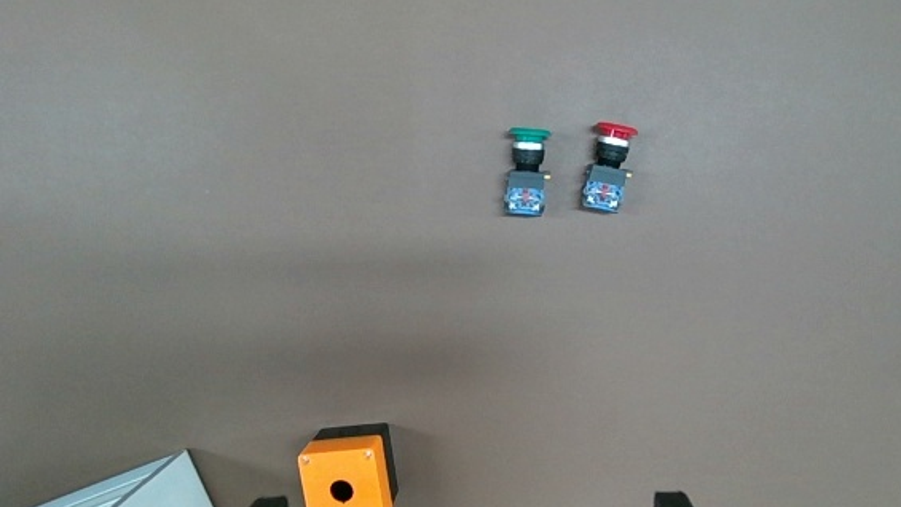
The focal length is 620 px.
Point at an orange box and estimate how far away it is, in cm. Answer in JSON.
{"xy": [345, 467], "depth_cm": 56.5}
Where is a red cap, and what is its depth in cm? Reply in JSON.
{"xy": [611, 129], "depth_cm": 54.8}
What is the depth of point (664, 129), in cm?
57.2
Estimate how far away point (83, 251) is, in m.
0.602
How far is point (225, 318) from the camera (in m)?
0.610
